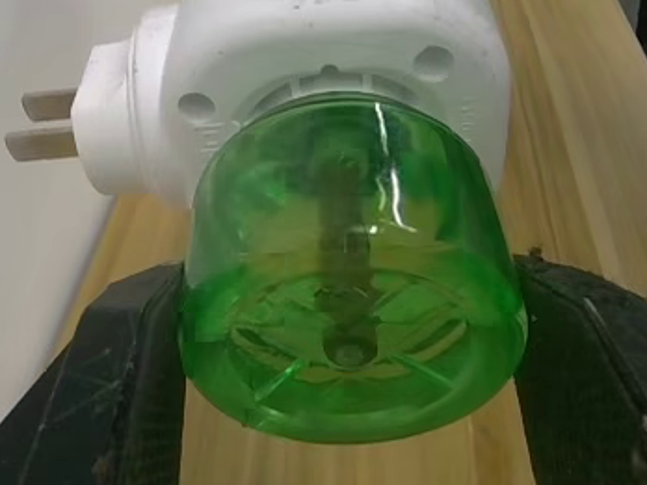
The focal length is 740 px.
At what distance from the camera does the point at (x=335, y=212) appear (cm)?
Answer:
8.0 cm.
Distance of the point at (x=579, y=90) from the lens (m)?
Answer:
0.434 m.
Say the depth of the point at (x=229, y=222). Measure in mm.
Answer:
85 mm.
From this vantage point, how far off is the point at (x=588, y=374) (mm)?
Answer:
73 mm.
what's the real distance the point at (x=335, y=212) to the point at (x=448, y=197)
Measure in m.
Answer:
0.014 m.
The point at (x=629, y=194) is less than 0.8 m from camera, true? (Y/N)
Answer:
Y.
